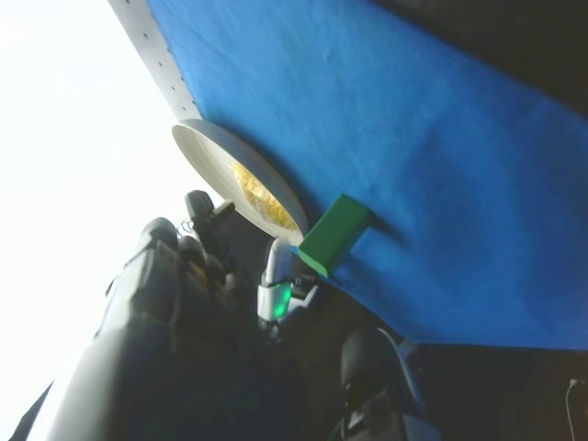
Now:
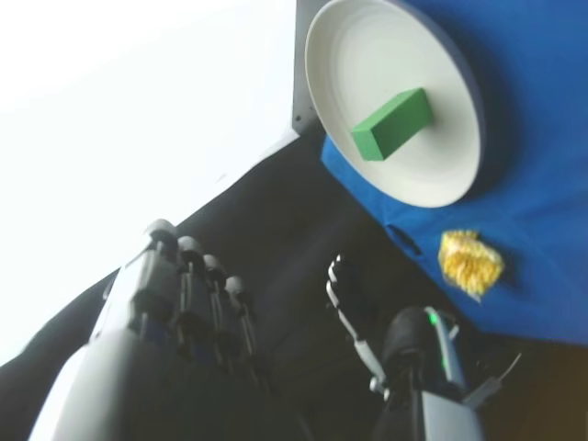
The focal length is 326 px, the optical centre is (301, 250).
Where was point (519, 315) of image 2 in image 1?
[422, 324]
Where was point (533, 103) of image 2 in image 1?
[317, 172]
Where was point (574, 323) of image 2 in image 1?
[447, 323]
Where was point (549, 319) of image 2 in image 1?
[436, 323]
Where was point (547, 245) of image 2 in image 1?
[392, 265]
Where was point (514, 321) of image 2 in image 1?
[424, 329]
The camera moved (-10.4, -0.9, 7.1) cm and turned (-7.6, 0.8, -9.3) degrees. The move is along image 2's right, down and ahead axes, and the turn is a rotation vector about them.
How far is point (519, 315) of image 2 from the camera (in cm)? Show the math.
Match in image 1: (422, 324)
Lens distortion: too large to triangulate
Depth by eye ≈ 33.3 cm
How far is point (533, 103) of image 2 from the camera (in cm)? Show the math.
Match in image 1: (317, 172)
Lens distortion: too large to triangulate
Depth by eye ≈ 16.4 cm
